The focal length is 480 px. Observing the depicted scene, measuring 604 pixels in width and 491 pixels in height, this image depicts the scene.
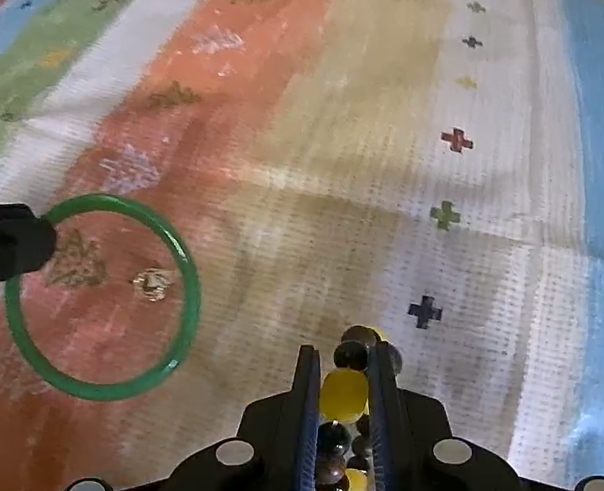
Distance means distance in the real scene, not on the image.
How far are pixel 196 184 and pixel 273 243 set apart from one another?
0.06 meters

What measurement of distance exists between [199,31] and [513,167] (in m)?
0.26

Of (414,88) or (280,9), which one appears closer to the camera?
(414,88)

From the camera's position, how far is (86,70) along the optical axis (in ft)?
1.11

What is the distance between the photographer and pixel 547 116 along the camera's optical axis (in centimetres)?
29.1

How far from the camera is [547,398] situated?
199 millimetres

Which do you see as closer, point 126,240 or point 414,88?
point 126,240

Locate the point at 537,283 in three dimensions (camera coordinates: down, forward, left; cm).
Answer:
(2.0, 22.8, -12.1)

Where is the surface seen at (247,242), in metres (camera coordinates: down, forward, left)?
(-0.002, 0.256, 0.029)

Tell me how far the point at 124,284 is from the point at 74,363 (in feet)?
0.17

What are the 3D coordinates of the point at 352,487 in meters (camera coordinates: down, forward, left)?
(0.070, 0.126, -0.013)

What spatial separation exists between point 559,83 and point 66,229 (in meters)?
0.35

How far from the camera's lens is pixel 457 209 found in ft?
0.83

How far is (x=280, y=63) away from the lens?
32.9cm

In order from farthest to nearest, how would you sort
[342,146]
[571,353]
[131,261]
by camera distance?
[342,146] → [131,261] → [571,353]

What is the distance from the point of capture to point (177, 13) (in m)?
0.37

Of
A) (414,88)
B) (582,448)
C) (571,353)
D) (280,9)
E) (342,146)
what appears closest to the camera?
(582,448)

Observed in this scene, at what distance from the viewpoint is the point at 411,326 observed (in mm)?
224

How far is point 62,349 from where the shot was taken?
8.97 inches

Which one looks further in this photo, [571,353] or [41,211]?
[41,211]

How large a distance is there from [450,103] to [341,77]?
0.251 ft

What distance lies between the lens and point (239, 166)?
11.11 inches

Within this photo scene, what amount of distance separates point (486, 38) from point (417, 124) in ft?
0.41
